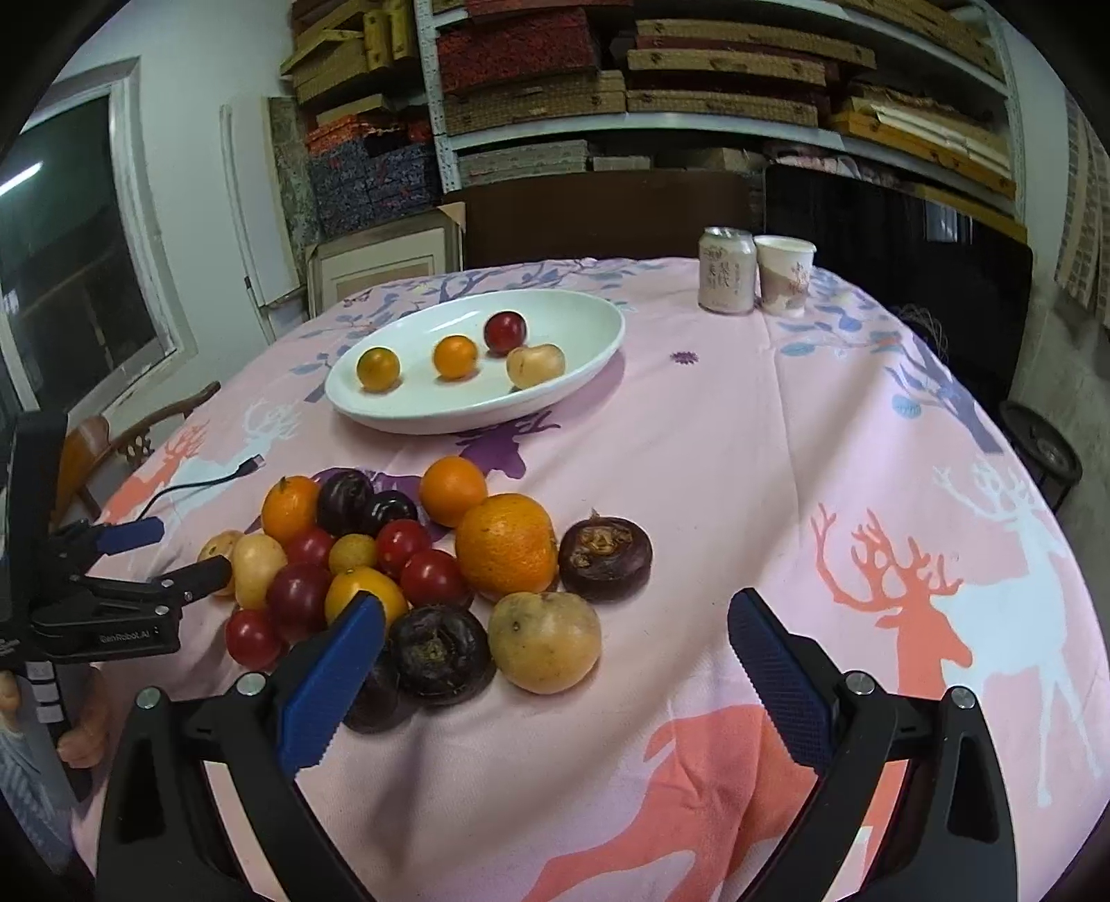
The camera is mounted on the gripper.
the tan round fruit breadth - 4.0 centimetres
